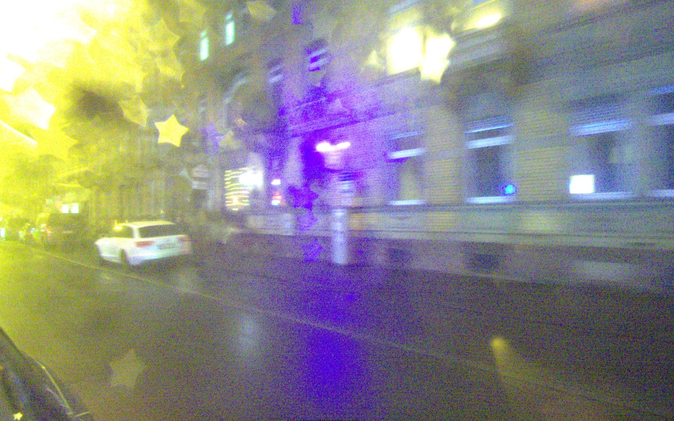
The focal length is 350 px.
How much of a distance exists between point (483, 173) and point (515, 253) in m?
2.20

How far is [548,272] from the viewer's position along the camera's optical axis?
721 centimetres

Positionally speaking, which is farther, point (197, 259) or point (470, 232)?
point (197, 259)

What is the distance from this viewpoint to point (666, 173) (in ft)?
21.5

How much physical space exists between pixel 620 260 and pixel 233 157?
13278 mm

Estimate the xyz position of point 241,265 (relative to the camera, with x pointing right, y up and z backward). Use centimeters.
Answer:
(-287, -175, -1116)

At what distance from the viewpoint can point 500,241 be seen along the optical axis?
7.98 metres

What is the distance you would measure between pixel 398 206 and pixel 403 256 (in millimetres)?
1402

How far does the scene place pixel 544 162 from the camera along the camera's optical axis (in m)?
7.48

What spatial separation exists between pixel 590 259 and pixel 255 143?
36.1 ft

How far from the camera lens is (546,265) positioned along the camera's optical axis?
23.8ft

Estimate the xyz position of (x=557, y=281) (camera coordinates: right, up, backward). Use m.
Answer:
(4.57, -1.41, -7.07)

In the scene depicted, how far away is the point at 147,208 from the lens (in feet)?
69.7

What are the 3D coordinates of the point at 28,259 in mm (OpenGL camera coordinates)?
(-13017, -2085, -15047)

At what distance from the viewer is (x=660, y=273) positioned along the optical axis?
20.1 feet

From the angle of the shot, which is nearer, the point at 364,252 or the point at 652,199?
the point at 652,199

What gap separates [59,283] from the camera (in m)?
8.75

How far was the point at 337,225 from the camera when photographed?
36.8ft

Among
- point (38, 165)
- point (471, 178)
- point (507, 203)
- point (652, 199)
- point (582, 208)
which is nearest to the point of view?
point (652, 199)

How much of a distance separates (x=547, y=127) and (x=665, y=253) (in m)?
3.06

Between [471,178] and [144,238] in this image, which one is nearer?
[471,178]

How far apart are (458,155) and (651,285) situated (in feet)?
14.4

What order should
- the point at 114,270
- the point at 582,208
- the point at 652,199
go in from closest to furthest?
the point at 652,199 → the point at 582,208 → the point at 114,270
